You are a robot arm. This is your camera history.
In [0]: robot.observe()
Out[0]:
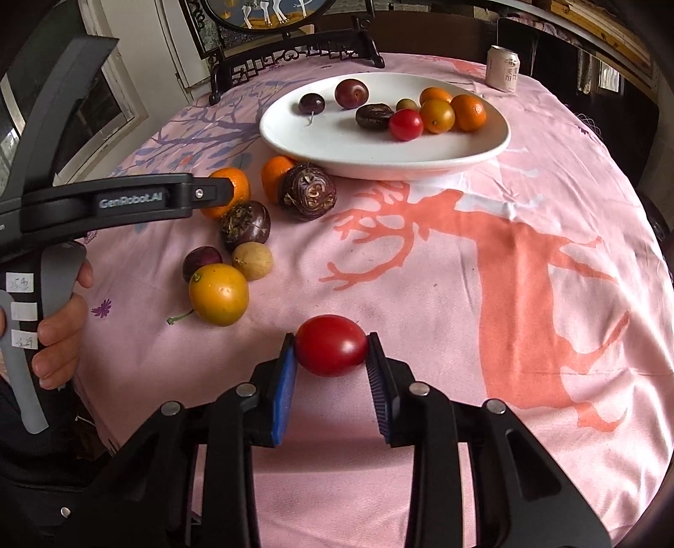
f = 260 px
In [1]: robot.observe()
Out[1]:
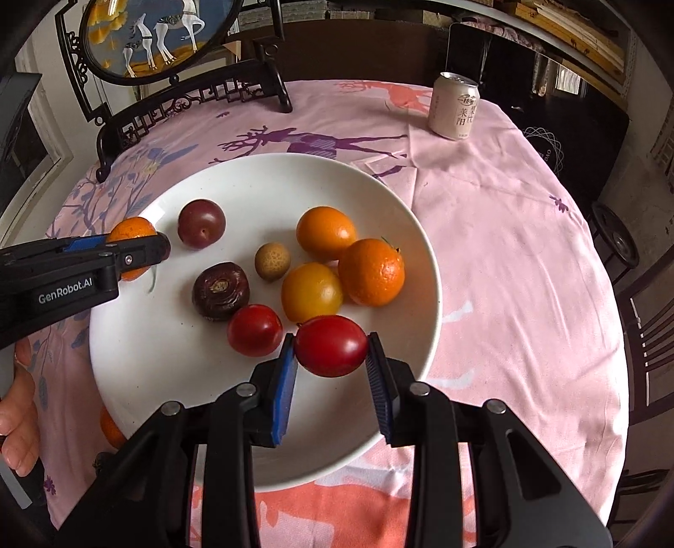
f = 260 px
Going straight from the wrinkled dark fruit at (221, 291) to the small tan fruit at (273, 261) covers 3.8 centimetres.
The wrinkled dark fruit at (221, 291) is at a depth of 15.3 centimetres.
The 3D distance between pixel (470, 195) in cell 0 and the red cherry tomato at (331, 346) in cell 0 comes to 15.8 centimetres.
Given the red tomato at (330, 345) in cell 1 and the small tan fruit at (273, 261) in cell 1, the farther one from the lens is the small tan fruit.
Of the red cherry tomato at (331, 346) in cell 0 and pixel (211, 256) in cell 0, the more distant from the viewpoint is pixel (211, 256) in cell 0.
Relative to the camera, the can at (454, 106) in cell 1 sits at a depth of 25.4 centimetres.
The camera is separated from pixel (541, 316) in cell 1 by 15.4 centimetres.
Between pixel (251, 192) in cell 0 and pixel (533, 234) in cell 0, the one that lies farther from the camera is pixel (251, 192) in cell 0.
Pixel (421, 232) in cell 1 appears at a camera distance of 16.3 centimetres.
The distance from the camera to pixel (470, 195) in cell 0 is 17.5 centimetres.
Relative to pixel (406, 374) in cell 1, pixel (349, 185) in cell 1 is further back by 11.9 centimetres.
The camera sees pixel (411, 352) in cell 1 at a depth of 12.9 centimetres.
